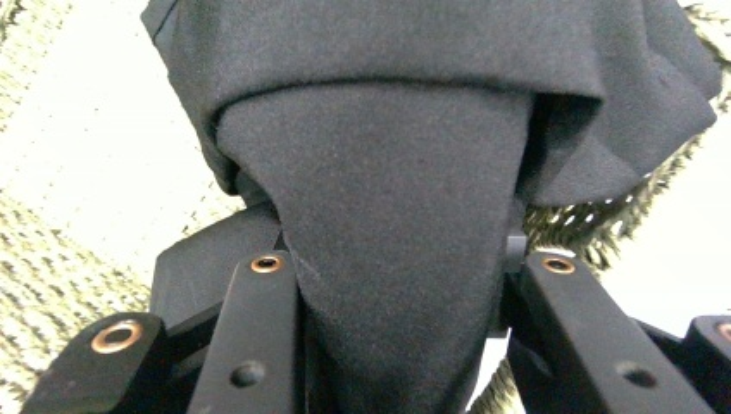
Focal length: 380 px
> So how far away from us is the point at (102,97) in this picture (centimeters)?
26.3 cm
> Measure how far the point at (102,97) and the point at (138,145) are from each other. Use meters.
0.043 m
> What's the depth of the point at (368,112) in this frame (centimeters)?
6.7 cm
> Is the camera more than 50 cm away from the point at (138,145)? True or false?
false
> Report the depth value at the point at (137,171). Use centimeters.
26.3 cm
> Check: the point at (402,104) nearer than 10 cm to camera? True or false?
true
